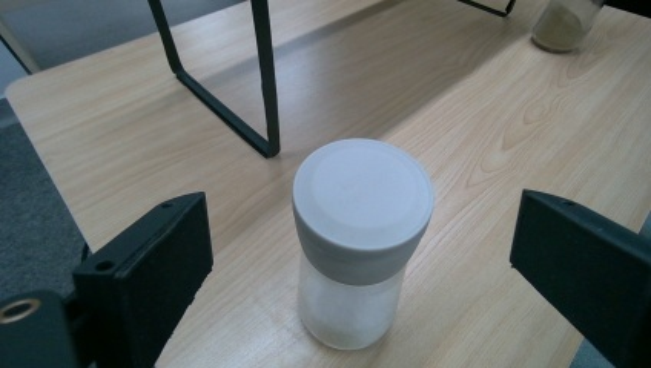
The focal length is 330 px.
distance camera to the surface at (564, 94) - 18.5 inches
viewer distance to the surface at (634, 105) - 17.8 inches
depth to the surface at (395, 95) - 18.3 inches
